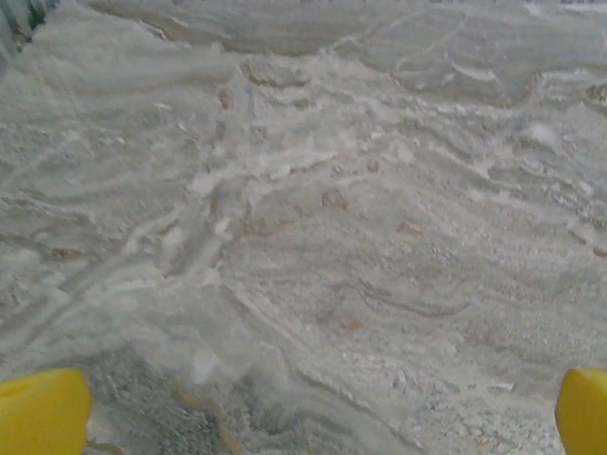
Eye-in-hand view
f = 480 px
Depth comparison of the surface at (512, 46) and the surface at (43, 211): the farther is the surface at (512, 46).
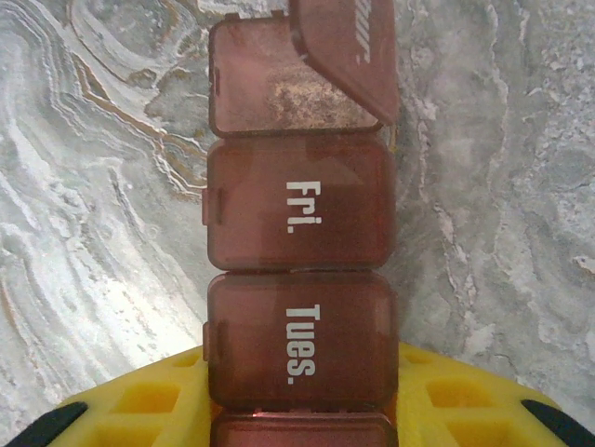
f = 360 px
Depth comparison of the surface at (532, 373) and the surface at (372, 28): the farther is the surface at (532, 373).
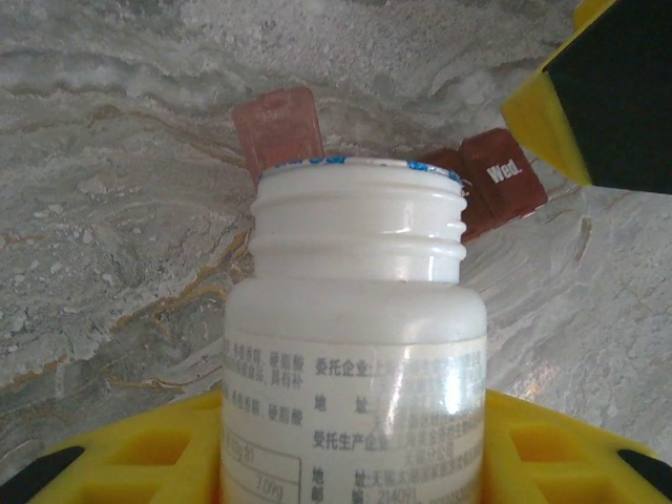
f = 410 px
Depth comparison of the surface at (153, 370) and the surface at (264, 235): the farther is the surface at (153, 370).
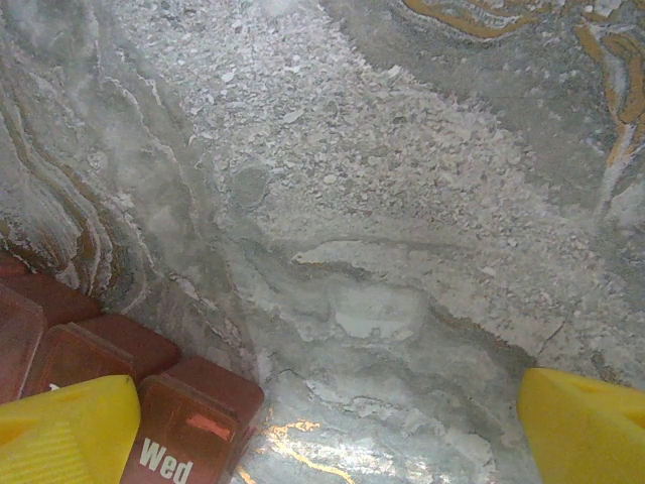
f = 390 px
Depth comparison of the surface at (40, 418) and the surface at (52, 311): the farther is the surface at (52, 311).
